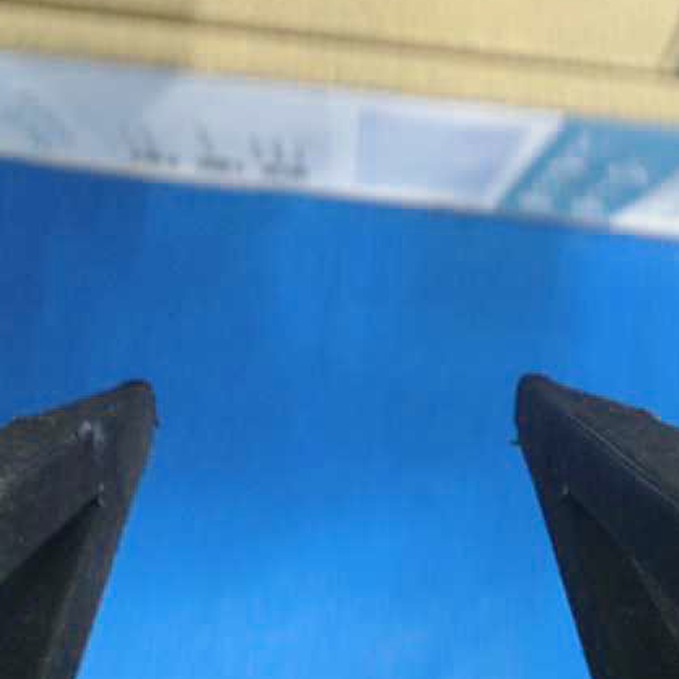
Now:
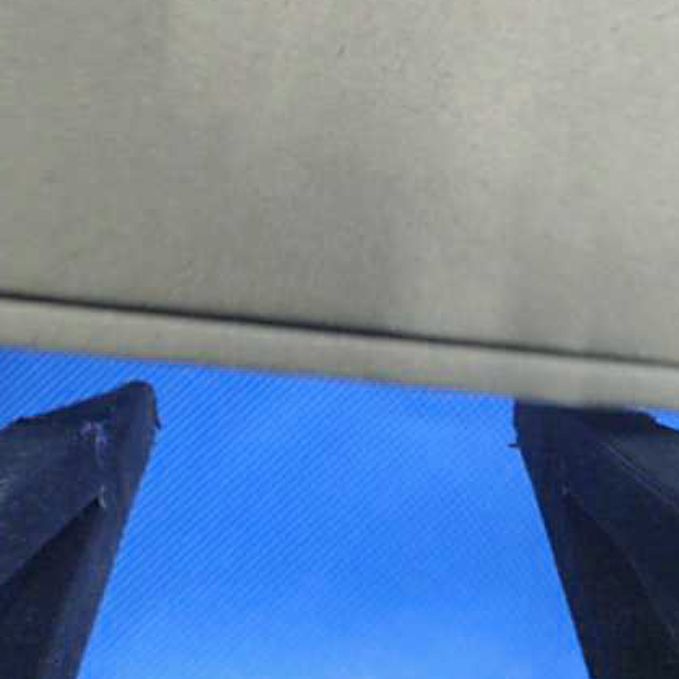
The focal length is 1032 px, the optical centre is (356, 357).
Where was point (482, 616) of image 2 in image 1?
[444, 524]
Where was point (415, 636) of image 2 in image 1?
[377, 545]
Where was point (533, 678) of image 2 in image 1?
[498, 588]
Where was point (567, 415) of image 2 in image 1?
on the gripper
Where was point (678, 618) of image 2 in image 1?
on the gripper
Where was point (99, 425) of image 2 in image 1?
on the gripper
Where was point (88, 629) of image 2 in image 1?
on the gripper
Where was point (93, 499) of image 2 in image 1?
on the gripper
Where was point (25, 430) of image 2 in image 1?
on the gripper
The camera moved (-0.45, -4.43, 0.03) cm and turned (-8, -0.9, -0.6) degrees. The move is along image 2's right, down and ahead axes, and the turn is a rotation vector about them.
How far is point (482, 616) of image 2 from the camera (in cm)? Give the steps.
Match in image 1: (444, 524)
Lens distortion: small
Corrected for the turn = (444, 524) rotated by (8, 0.9, 0.6) degrees = (458, 380)
Disparity in y = 380 − 616 = -236 px
Pixels from centre = 380 − 357 = 23 px
Depth = (focal length × move down − pixels from centre × move ahead) ÷ disparity = (1032 × (-4.43) − 23 × 0.03) ÷ (-236) = (-4571.76 − 0.69) ÷ (-236) = -4572.45 ÷ (-236) = 19.4 cm
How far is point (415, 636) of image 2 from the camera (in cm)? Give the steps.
Match in image 1: (377, 545)
Lens distortion: small
Corrected for the turn = (377, 545) rotated by (8, 0.9, 0.6) degrees = (392, 399)
Disparity in y = 399 − 636 = -237 px
Pixels from centre = 399 − 357 = 42 px
Depth = (focal length × move down − pixels from centre × move ahead) ÷ disparity = (1032 × (-4.43) − 42 × 0.03) ÷ (-237) = (-4571.76 − 1.26) ÷ (-237) = -4573.02 ÷ (-237) = 19.3 cm
